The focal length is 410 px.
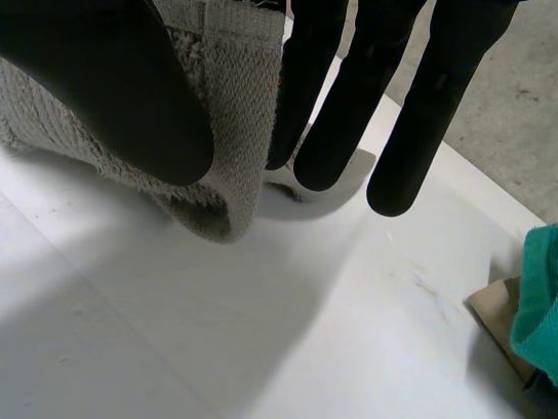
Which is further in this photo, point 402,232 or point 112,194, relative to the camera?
point 402,232

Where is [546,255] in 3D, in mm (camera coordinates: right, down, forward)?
(167, 29, 257)

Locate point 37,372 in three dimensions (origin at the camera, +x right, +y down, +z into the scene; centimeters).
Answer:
(-6.9, 4.7, 11.4)

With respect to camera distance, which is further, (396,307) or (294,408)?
(396,307)

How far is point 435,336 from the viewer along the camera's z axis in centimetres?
22.6

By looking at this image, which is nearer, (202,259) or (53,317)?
(53,317)

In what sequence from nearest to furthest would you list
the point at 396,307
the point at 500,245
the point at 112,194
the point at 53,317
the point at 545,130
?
the point at 53,317, the point at 112,194, the point at 396,307, the point at 500,245, the point at 545,130

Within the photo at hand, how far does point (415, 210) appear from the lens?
0.323 metres

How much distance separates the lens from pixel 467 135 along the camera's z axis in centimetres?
57.1

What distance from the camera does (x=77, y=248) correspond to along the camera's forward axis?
14.3 cm

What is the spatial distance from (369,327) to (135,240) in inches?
4.80

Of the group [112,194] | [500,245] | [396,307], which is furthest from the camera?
[500,245]

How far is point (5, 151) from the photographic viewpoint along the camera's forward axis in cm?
14.8

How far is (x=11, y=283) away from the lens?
122mm

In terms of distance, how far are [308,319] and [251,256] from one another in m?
0.039

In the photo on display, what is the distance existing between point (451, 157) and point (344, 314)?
0.402 metres

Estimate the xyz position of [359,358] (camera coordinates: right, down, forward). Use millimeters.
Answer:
(37, 69, 189)

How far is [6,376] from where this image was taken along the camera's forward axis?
109 millimetres

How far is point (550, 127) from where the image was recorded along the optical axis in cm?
52.7

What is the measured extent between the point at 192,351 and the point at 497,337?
19.5 centimetres

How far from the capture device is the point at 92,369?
12.2 cm

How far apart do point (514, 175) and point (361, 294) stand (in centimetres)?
45.6

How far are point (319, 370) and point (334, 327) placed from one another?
25mm
